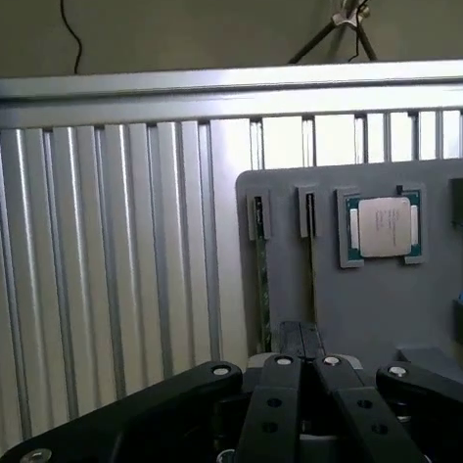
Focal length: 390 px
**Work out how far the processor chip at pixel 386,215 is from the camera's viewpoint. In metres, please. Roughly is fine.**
0.28 m

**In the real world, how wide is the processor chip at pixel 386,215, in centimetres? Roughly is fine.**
4 cm

